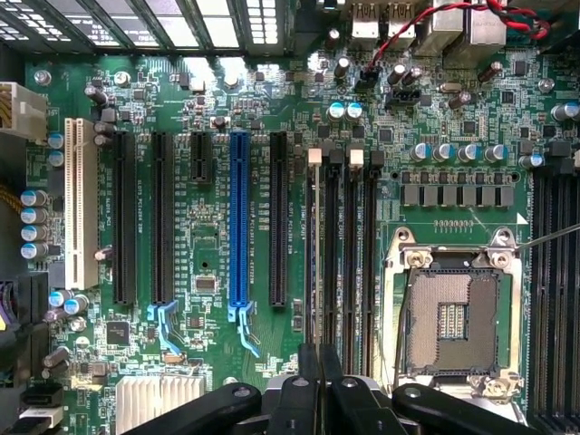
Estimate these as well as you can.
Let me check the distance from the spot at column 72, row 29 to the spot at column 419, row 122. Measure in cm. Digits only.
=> 17.9
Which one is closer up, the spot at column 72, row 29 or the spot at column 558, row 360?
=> spot at column 72, row 29
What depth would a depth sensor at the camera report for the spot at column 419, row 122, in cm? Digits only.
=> 19.3
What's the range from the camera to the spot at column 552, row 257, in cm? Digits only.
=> 19.5
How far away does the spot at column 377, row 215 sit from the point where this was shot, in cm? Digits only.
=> 19.4
